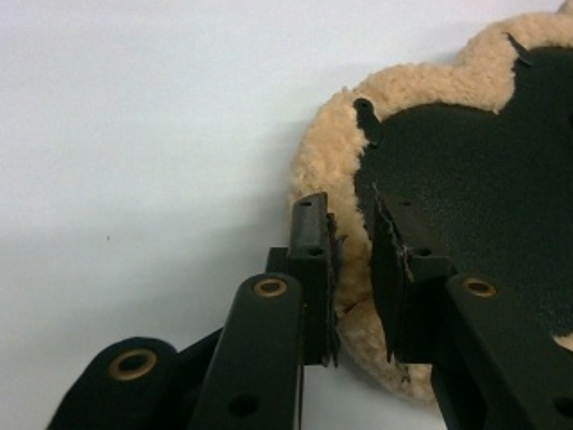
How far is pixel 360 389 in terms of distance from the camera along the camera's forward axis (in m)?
0.106

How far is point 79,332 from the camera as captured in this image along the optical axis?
116 millimetres

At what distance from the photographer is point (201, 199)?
14.2 cm

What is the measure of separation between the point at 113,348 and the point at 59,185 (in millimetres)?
98

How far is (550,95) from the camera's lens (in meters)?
0.161

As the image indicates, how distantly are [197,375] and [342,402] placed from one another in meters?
0.060

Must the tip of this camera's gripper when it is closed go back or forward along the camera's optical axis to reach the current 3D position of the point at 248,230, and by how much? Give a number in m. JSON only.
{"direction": "forward", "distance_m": 0.026}

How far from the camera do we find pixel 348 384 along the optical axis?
0.107 meters

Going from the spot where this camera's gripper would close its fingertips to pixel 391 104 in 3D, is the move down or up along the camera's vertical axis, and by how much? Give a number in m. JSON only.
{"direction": "up", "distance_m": 0.049}

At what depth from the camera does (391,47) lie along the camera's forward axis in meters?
0.201

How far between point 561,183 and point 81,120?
0.181 metres

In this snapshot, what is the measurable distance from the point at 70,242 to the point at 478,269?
0.127 m

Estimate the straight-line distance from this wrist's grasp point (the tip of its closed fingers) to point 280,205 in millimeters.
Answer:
40

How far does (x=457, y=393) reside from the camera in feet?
0.212

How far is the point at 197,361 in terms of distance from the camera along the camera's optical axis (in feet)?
0.214

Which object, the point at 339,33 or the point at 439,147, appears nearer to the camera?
the point at 439,147

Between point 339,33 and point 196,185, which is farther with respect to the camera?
point 339,33

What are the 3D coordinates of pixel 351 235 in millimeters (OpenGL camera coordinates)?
(19, -6, -110)

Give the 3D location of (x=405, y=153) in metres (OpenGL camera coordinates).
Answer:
(0.042, 0.022, -0.133)

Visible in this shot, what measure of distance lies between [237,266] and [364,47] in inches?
5.35

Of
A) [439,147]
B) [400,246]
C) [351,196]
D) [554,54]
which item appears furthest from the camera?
[554,54]

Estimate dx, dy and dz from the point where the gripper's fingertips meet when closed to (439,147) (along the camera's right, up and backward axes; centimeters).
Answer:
(3.7, 3.2, -2.4)

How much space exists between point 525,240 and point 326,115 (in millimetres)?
77

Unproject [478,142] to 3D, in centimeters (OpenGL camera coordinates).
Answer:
(7.3, 2.7, -14.1)

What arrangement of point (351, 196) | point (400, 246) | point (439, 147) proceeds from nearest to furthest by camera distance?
point (400, 246) < point (351, 196) < point (439, 147)

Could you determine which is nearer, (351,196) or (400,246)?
(400,246)

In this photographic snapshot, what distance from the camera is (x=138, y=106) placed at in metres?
0.160
